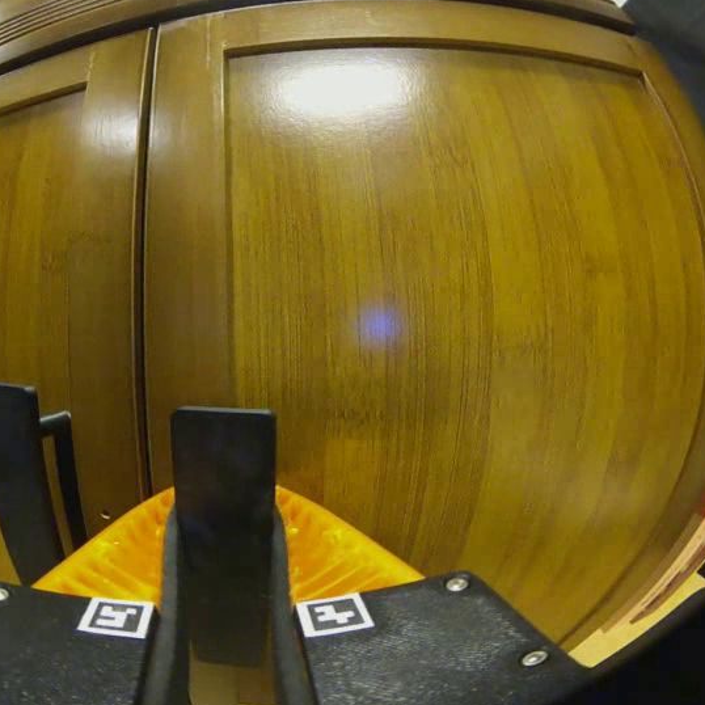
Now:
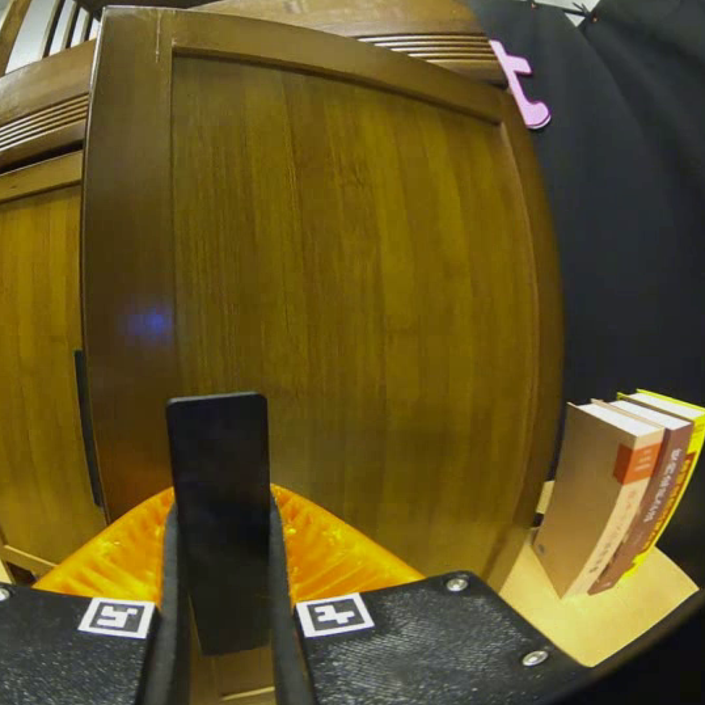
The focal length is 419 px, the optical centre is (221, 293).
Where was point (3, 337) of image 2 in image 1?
out of view
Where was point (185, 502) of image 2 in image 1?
on the gripper
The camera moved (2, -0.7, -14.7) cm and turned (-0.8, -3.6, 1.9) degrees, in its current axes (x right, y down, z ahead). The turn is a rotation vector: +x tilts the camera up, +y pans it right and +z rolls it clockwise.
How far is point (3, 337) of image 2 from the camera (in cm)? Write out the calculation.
Same point in image 1: out of view, so can't triangulate
Depth: about 37.7 cm
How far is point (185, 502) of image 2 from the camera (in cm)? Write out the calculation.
Same point in image 1: it moves with the camera, so can't triangulate
Depth: about 11.4 cm
